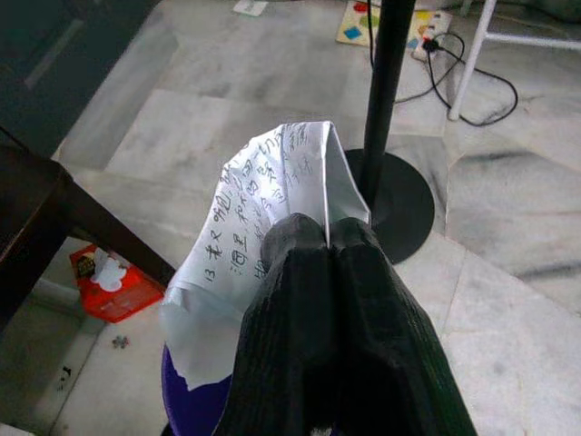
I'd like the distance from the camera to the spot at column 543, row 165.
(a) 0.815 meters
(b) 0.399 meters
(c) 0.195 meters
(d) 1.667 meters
(a)
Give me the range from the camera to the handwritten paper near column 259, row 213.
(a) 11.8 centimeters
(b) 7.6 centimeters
(a)
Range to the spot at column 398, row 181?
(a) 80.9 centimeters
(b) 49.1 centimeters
(a)
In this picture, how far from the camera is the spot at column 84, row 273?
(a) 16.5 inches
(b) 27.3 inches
(b)
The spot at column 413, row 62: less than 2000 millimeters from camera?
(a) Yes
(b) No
(a)
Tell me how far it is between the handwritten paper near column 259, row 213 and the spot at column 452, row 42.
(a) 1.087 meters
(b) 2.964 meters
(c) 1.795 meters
(a)
